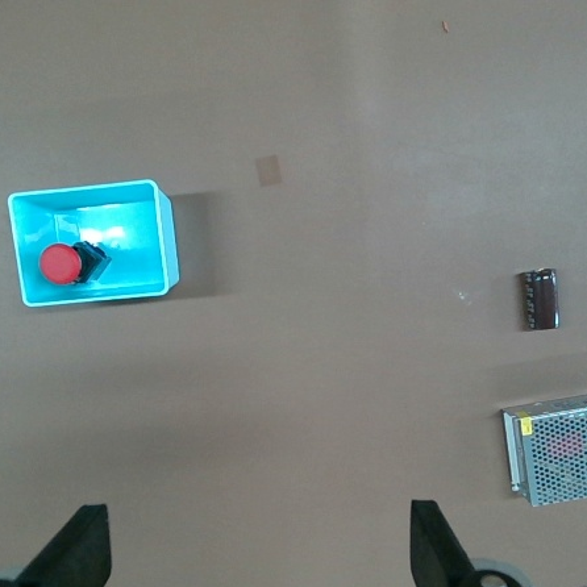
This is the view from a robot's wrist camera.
Prompt: Vertical misalignment, gripper frame, to the red button: how much and which way, in mm?
Response: up 89 millimeters

Prompt: Report the depth value at the red button. (in mm)
Response: approximately 478 millimeters

Prompt: How much left-right adjustment before the fingers are lined up with the red button, in mm?
Response: left 210 millimeters

